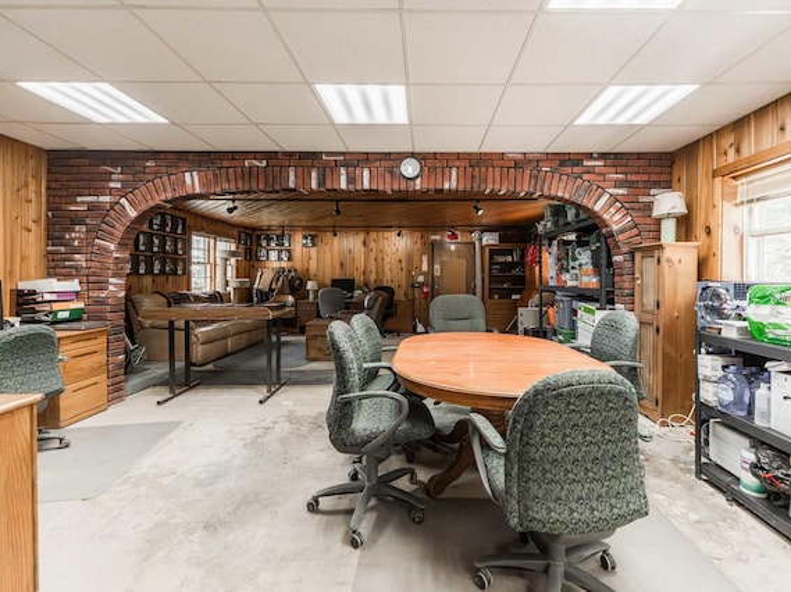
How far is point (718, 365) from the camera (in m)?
2.445
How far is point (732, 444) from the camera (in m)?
2.432
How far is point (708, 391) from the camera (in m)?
2.471
